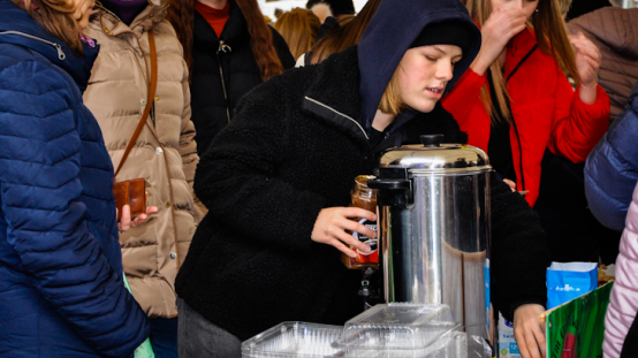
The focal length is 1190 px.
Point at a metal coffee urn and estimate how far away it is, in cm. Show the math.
Pixel: (437, 227)
Opposite edges: (423, 137), (469, 333)
Apparent span = sqrt((469 - 423)^2 + (333 - 137)^2) = 201 px
Physical span: about 39.2 cm
Depth = focal length * physical span / apparent span = 1190 * 39.2 / 201 = 232.1 cm
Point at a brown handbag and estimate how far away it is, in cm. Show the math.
Pixel: (137, 187)
Opposite edges: (133, 216), (153, 35)
Apparent span = sqrt((153 - 133)^2 + (216 - 35)^2) = 182 px
Physical span: about 44.1 cm
Depth = focal length * physical span / apparent span = 1190 * 44.1 / 182 = 288.3 cm
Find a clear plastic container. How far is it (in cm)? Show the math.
Pixel: (396, 327)
Opposite edges: (333, 344), (453, 319)
Apparent span = sqrt((453 - 333)^2 + (344 - 319)^2) = 123 px
Physical span: about 21.8 cm
Depth = focal length * physical span / apparent span = 1190 * 21.8 / 123 = 210.9 cm
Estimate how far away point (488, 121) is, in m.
3.271
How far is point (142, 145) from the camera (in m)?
3.223
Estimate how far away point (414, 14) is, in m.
2.548
